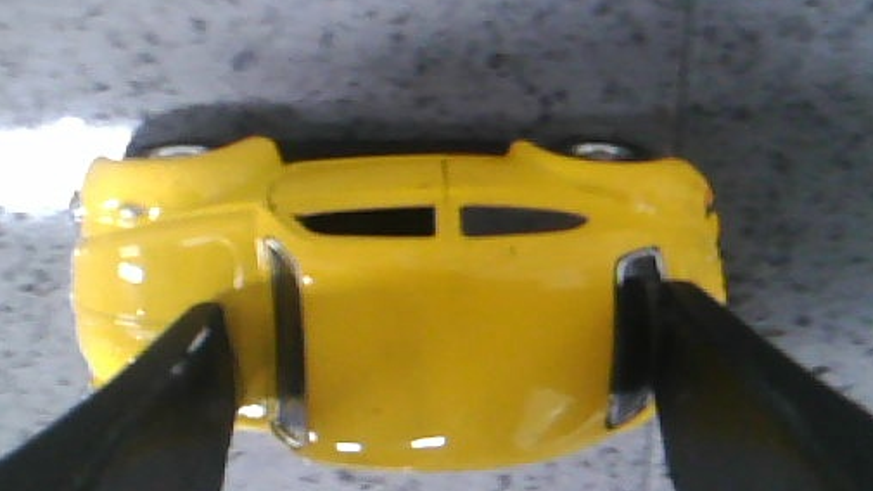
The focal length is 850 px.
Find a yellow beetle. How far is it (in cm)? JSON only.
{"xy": [415, 299], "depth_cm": 11.1}
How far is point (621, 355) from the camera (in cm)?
11.4
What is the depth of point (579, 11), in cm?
14.5
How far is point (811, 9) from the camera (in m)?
0.146
